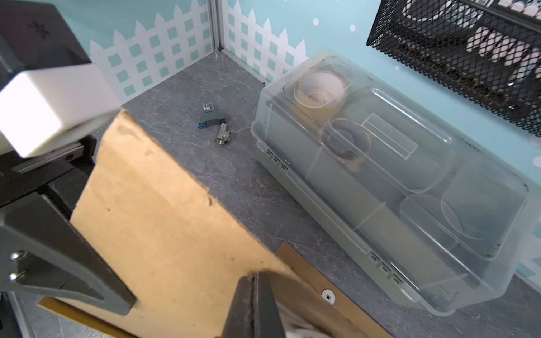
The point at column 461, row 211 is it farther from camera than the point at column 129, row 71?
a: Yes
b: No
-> b
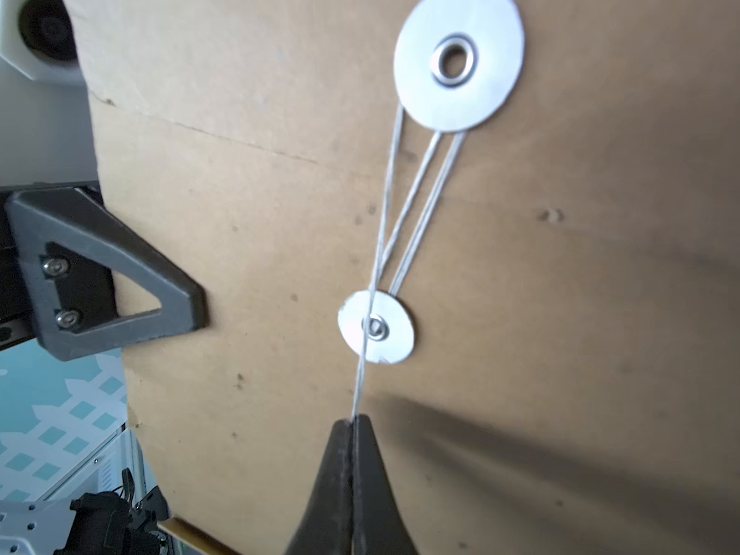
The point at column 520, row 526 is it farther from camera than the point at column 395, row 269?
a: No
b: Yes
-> b
